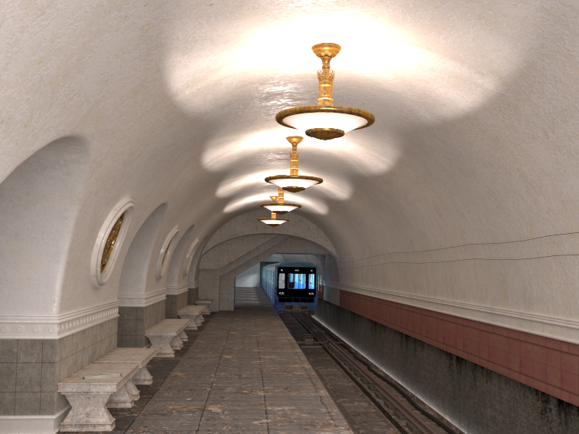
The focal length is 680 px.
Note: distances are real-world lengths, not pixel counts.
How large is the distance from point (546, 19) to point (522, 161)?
2600 mm

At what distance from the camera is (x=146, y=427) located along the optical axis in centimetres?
745

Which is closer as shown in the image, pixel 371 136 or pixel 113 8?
pixel 113 8

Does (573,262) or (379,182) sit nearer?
(573,262)

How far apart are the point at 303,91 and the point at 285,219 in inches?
489

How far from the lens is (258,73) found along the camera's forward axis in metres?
7.62

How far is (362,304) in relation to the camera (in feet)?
70.5

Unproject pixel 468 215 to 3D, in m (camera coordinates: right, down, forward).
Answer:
(2.67, -0.02, 10.01)

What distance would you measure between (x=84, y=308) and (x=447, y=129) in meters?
4.95

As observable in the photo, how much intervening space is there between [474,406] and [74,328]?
652 centimetres

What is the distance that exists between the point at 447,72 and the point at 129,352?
6039mm

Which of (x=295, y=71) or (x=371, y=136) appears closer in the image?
(x=295, y=71)

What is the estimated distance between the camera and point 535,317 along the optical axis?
329 inches

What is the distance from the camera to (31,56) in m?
4.20

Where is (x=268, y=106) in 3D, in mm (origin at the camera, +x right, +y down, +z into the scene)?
(-280, -1504, 9336)

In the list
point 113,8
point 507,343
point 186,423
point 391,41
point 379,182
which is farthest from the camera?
point 379,182

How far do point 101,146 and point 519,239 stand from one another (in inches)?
205

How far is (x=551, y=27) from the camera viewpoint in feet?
16.7

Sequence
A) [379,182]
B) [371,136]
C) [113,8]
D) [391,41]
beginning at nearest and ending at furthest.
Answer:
[113,8] → [391,41] → [371,136] → [379,182]

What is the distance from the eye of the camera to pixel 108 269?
9224 mm

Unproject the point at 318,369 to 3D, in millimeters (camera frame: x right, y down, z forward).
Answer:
(840, 4398, 19492)

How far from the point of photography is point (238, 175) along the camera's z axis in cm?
1512

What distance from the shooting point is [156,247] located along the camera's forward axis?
13517 millimetres
